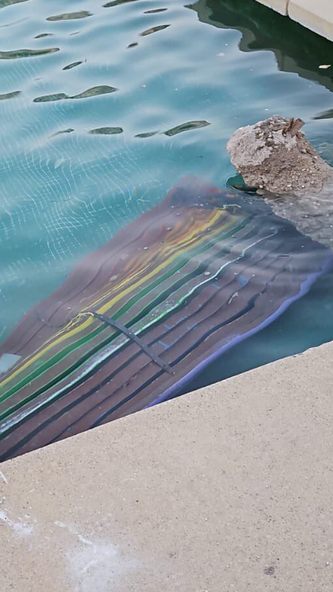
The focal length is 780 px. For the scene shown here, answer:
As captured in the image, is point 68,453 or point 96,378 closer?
point 68,453

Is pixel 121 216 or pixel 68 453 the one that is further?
pixel 121 216

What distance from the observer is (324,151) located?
4057 mm

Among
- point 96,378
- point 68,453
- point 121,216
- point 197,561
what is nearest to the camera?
point 197,561

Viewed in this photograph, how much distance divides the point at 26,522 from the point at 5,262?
5.70ft

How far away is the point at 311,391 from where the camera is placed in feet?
8.10

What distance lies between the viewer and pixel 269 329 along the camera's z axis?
302cm

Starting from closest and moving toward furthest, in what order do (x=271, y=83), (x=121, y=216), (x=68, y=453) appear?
(x=68, y=453) → (x=121, y=216) → (x=271, y=83)

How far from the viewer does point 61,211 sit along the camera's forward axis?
3905mm

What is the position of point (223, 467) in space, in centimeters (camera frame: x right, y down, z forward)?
(16, 50, 224)

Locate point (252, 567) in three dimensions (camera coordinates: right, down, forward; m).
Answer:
(0.22, 0.69, 1.97)

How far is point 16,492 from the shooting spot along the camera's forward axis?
87.7 inches

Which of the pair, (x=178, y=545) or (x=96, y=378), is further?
(x=96, y=378)

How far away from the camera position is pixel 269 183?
3.70m

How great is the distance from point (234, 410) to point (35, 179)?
215 centimetres

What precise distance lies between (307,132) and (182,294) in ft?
4.84

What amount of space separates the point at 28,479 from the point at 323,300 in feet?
4.76

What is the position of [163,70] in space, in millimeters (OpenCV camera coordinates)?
(-25, -1410, 5035)

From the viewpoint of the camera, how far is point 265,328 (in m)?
3.03

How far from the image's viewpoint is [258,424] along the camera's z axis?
2.37 metres

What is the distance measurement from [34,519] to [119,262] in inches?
62.7

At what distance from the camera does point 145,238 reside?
3633mm

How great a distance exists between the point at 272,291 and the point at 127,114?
74.4 inches
